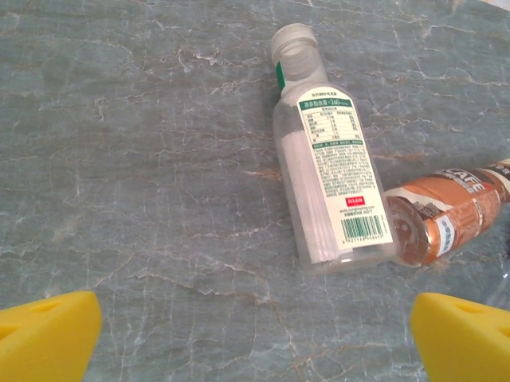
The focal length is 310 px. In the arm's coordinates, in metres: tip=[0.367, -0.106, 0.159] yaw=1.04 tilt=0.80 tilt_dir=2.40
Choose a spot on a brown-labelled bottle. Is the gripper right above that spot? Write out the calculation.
Brown-labelled bottle: at (445, 210)
Going straight down, the gripper lands at: (215, 302)
Error right in the picture ≈ 0.150 m
Error up in the picture ≈ 0.059 m
Picture right, in the arm's axes = (cos(yaw), sin(yaw)) = (cos(1.04), sin(1.04)) = (0.506, 0.862)
Picture up, in the arm's axes = (-sin(yaw), cos(yaw)) = (-0.862, 0.506)
Move = error right × picture right + error up × picture up = 0.150 × (0.506, 0.862) + 0.059 × (-0.862, 0.506) = (0.025, 0.159) m
New position = tip + move = (0.367, -0.106) + (0.025, 0.159) = (0.392, 0.053) m
Length of the move = √(0.025² + 0.159²) = 0.161 m
Lined up (within 0.02 m)? 0.161 ≥ 0.02, so no
